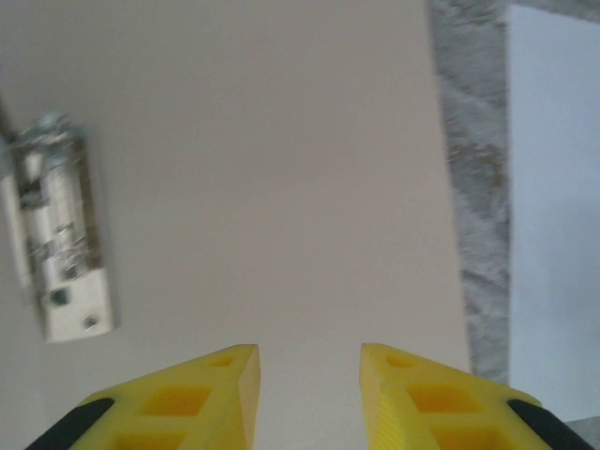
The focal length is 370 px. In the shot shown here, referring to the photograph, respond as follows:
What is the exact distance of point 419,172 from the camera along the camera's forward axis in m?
0.230

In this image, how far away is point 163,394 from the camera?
0.069 meters

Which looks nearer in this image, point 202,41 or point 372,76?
point 202,41

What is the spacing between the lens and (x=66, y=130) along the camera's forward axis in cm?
17.3

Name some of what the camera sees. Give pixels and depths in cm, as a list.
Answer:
- small metal clip (61, 239): 17.2 cm

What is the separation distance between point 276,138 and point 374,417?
0.521ft

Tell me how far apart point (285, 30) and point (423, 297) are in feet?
0.586

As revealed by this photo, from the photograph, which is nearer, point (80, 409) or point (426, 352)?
point (80, 409)

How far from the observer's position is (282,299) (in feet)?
0.665

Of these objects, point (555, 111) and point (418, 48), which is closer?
point (418, 48)

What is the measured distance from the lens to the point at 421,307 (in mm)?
229

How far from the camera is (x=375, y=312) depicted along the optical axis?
21.9 centimetres

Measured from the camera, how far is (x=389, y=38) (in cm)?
22.6

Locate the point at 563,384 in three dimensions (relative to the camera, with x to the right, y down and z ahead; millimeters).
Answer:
(187, 115, 263)

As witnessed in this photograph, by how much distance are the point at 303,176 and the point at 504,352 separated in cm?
18.3

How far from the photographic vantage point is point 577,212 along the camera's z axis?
27.0 cm

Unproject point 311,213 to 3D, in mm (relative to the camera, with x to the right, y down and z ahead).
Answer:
(4, -7, 209)
